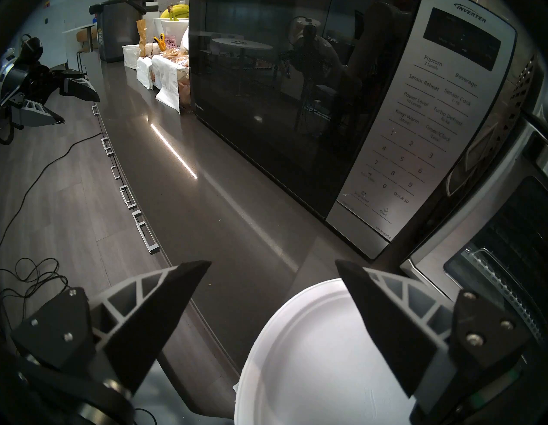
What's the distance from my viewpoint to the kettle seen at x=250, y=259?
not in view
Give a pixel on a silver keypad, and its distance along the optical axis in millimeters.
x=417, y=133, 173 millimeters
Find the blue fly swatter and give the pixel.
not visible
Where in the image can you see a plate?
x=312, y=357
